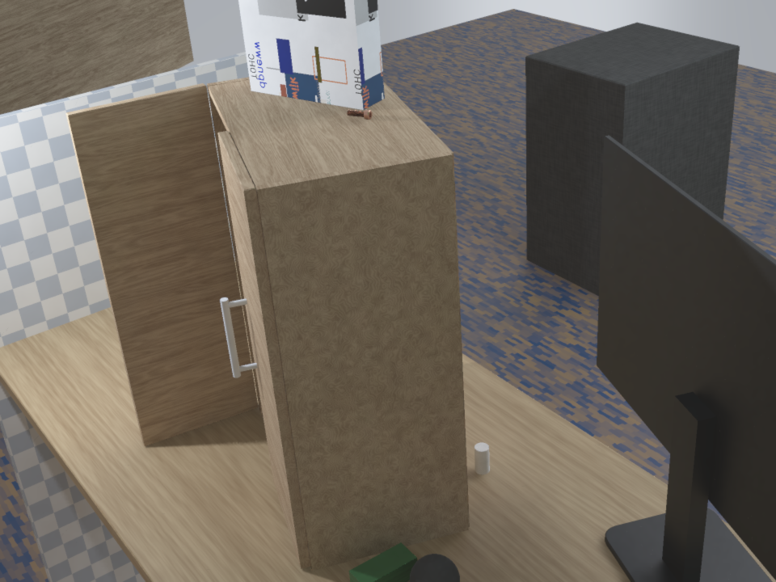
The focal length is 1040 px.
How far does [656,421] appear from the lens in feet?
4.61

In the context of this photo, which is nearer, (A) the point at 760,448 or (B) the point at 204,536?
(A) the point at 760,448

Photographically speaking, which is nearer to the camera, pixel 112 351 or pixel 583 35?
pixel 112 351

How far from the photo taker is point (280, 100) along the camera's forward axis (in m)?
1.43

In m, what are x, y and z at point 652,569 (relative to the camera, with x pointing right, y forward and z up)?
(0.355, 1.394, -0.374)

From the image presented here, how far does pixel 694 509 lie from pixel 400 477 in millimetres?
386

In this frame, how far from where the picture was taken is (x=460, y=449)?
1.43m

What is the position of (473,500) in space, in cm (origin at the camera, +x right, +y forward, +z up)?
(12.8, 155.4, -31.4)

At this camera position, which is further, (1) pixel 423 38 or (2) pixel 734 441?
(1) pixel 423 38

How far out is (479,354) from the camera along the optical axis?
354.1cm

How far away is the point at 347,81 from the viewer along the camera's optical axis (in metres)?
1.37

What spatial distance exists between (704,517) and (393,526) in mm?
420

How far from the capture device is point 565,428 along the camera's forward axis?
5.551 feet

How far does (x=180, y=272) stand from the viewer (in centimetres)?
162.3

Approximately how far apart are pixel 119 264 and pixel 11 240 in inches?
20.30

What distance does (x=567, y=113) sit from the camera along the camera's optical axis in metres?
3.62

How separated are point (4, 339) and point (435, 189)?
116.7cm

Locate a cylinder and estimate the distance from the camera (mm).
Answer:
[482,458], 1589 mm
